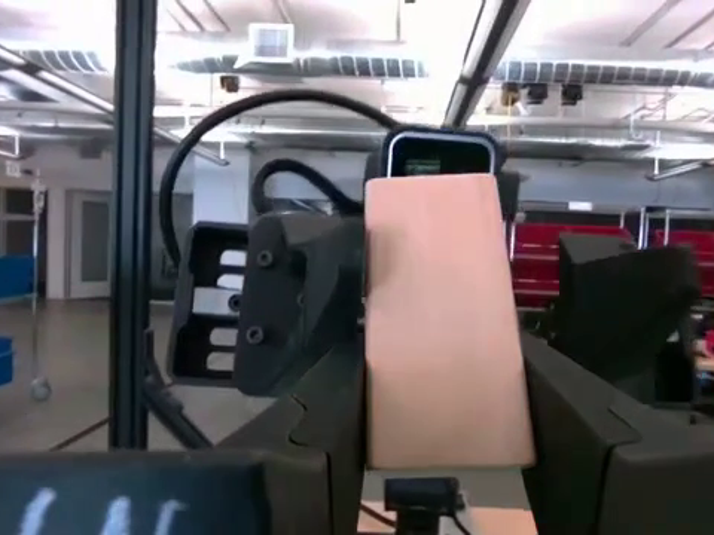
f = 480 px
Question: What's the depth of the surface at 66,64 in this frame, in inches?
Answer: 146.2 inches

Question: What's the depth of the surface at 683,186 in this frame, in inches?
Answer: 168.5 inches

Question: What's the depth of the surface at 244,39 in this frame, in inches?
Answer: 138.1 inches

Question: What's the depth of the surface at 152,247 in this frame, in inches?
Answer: 22.5 inches

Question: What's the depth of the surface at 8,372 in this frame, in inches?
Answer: 121.0 inches

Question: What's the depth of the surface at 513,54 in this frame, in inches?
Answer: 135.1 inches

